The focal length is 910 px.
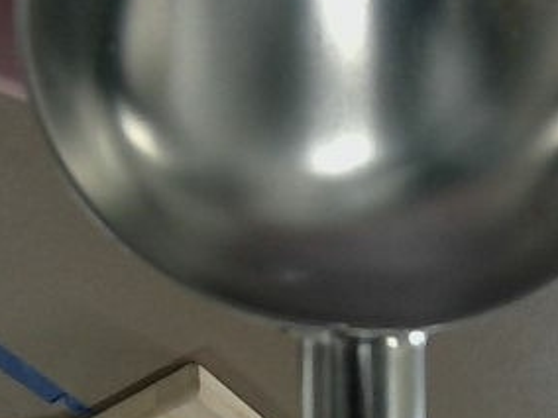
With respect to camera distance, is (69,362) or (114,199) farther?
(69,362)

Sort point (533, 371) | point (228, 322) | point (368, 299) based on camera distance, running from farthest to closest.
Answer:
1. point (533, 371)
2. point (228, 322)
3. point (368, 299)

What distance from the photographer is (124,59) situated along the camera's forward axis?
0.119 meters

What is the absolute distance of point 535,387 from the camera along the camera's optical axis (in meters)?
0.401

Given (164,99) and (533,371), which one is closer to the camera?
(164,99)

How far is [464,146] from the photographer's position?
114 millimetres

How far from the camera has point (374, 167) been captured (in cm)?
11.3

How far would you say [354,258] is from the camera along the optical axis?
0.113m

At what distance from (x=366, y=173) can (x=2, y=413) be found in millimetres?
299

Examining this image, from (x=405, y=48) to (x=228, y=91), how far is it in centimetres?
2.2

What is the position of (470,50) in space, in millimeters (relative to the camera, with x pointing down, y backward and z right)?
(-19, -115, 24)

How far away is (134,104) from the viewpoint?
119mm

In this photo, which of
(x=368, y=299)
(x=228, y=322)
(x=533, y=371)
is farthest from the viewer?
(x=533, y=371)

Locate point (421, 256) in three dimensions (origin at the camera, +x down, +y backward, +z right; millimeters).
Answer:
(6, -113, 18)

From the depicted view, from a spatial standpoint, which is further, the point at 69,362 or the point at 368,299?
the point at 69,362

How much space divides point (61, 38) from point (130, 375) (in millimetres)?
258

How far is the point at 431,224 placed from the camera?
11.4 centimetres

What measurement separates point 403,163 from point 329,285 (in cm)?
1.8

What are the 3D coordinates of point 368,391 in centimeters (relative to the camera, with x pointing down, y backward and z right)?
(2.3, -11.1, 1.1)

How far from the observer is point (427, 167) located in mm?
114

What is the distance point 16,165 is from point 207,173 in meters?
0.194

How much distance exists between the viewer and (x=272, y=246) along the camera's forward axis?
11.4cm

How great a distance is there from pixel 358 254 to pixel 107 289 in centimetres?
23.4
